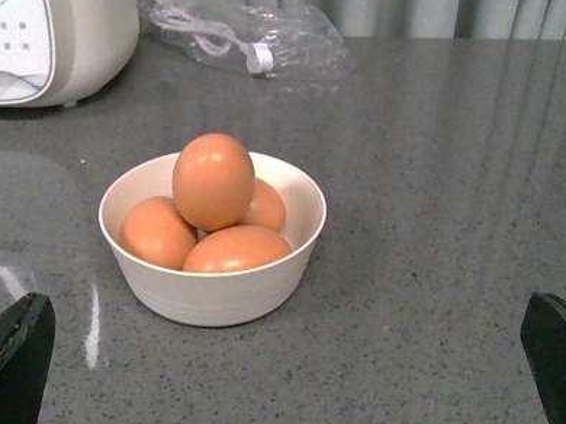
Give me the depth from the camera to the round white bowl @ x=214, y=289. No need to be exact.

266 millimetres

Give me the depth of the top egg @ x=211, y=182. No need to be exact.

280 millimetres

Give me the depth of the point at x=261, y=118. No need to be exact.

512 millimetres

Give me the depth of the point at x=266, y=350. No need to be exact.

284 millimetres

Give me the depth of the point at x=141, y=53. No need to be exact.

658 millimetres

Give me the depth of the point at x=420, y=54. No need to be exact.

679 millimetres

